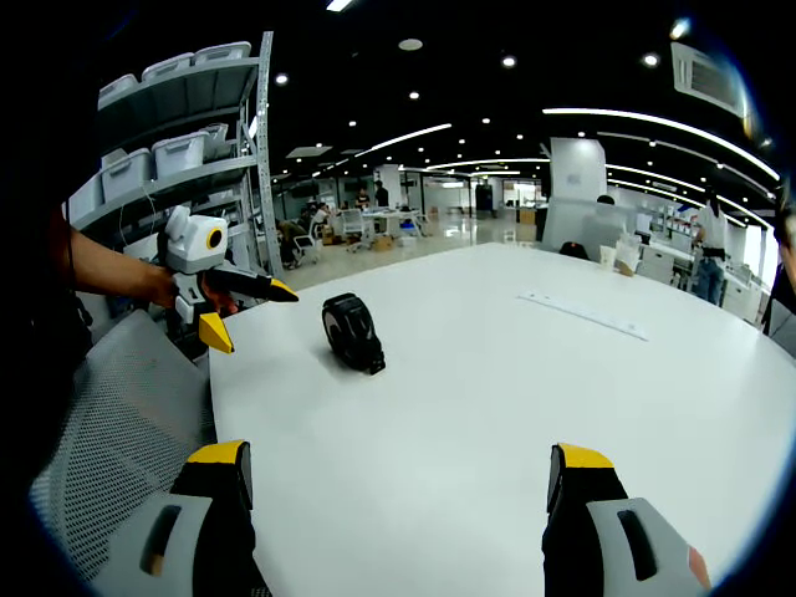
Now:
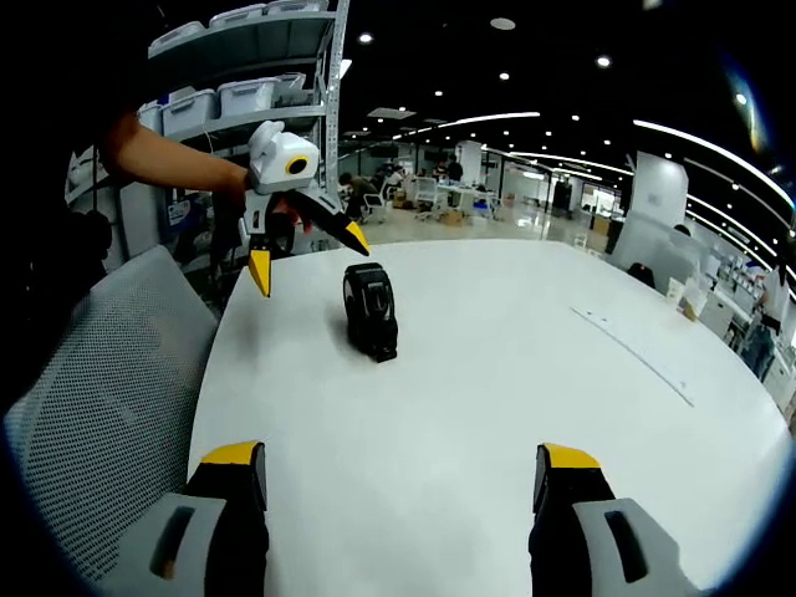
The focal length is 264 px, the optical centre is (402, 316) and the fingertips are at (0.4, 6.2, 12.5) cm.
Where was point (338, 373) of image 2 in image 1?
[341, 391]
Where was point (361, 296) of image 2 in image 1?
[345, 322]
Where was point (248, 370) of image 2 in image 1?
[252, 408]
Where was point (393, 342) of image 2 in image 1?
[380, 355]
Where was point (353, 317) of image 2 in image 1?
[340, 343]
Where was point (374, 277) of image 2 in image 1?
[353, 304]
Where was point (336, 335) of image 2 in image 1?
[325, 361]
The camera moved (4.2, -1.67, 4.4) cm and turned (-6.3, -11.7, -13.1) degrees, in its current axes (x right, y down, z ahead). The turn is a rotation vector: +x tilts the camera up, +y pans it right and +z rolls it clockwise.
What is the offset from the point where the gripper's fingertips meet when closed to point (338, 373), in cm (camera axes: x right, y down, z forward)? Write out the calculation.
Match in image 1: (341, 391)
Lens distortion: small
With the camera's turn undone = (341, 391) rotated by (6.3, 11.7, 13.1) degrees = (385, 350)
Parallax in x = 385 - 338 = 47 px
Pixels from centre = 385 - 402 = -17 px
Depth = (focal length · move right - pixels from centre · move ahead) / parallax = (264 · 4.2 - (-17) · 4.4) / 47 = (1108.8 - (-74.8)) / 47 = 1183.6 / 47 = 25.2 cm
Right of the camera ≈ -6.3 cm
Down from the camera ≈ 5.6 cm
Offset = (right, down, depth) - fingertips = (-6.3, 5.6, 25.2) - (0.4, 6.2, 12.5) = (-6.7, -0.6, 12.7) cm
Between the fingers? no
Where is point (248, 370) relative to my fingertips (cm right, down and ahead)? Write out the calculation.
Match in image 1: (252, 408)
Lens distortion: noticeable, but triangulation still works here
With the camera's turn undone = (252, 408) rotated by (6.3, 11.7, 13.1) degrees = (307, 344)
Parallax in x = 307 - 248 = 59 px
Pixels from centre = 307 - 402 = -95 px
Depth = (focal length · move right - pixels from centre · move ahead) / parallax = (264 · 4.2 - (-95) · 4.4) / 59 = (1108.8 - (-418)) / 59 = 1526.8 / 59 = 25.9 cm
Right of the camera ≈ -17.5 cm
Down from the camera ≈ 6.0 cm
Offset = (right, down, depth) - fingertips = (-17.5, 6.0, 25.9) - (0.4, 6.2, 12.5) = (-17.9, -0.2, 13.4) cm
Between the fingers? no
